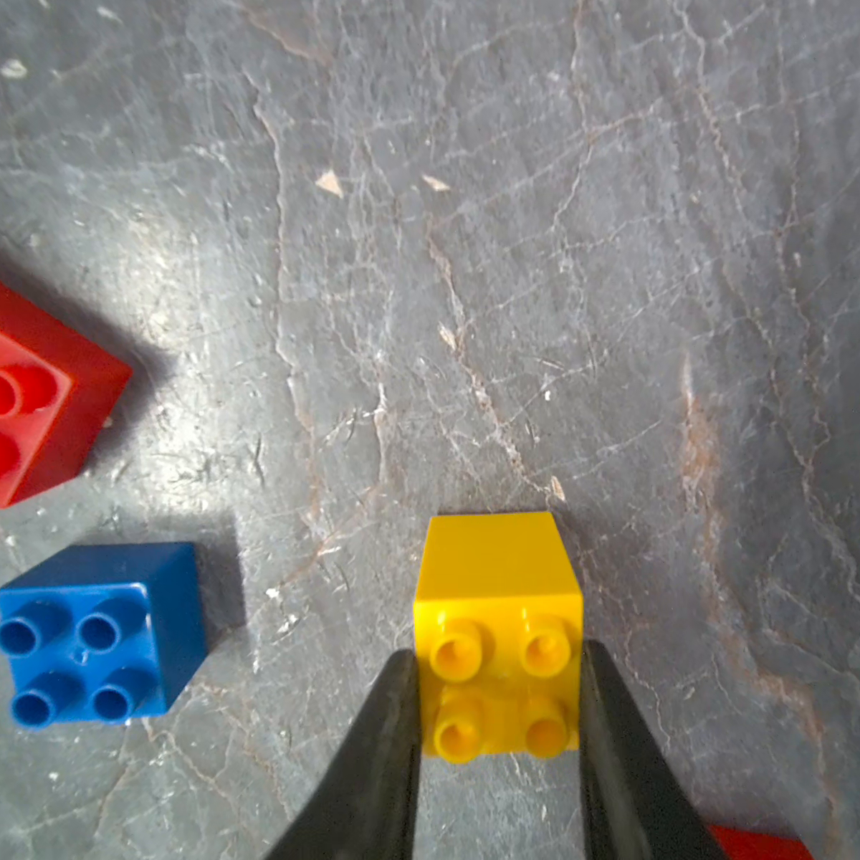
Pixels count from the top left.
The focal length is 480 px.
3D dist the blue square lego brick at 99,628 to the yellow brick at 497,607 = 8.9 centimetres
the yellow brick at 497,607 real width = 3.1 centimetres
